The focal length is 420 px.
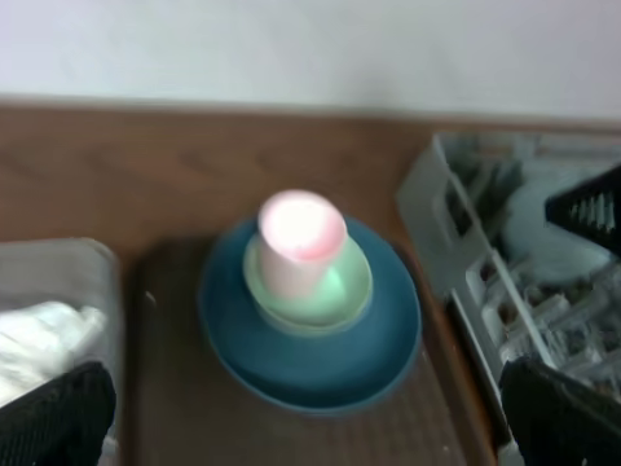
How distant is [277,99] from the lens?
585 mm

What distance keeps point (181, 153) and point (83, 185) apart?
0.379 ft

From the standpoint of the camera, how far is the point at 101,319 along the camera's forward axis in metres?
0.350

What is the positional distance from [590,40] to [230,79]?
53.9 cm

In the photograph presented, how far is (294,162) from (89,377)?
471mm

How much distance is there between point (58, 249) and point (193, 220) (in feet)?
0.551

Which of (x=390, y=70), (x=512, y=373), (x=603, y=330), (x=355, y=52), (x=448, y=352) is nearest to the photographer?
(x=512, y=373)

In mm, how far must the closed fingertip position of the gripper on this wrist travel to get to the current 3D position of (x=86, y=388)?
45

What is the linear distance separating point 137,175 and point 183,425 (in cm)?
27.4

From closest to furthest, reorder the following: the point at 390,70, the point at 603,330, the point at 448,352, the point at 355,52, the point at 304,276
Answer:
1. the point at 304,276
2. the point at 448,352
3. the point at 603,330
4. the point at 355,52
5. the point at 390,70

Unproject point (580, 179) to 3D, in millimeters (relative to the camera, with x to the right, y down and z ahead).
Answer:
(385, -77, 600)

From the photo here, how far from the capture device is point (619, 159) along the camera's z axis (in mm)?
591

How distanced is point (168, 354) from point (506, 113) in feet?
2.147

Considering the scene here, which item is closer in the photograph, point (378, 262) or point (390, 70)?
point (378, 262)

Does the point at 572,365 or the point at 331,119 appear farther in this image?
the point at 331,119

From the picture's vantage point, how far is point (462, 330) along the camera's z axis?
1.402ft

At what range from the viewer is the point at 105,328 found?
0.349 metres

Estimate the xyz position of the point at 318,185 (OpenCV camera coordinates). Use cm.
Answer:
(1.0, -5.9, 52.7)

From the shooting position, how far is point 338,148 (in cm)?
57.8

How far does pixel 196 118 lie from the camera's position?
544mm

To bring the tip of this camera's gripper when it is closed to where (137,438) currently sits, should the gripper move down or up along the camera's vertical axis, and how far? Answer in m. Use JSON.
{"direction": "down", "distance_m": 0.123}

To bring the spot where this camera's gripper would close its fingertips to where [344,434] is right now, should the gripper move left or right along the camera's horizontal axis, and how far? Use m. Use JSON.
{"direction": "right", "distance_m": 0.031}

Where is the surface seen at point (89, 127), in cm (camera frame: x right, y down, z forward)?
(-26.2, -12.5, 49.2)

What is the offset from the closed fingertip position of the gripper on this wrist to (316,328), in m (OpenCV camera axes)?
(0.007, 0.049, 0.272)

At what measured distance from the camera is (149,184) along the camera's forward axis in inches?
18.29

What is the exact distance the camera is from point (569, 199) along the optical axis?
0.230m
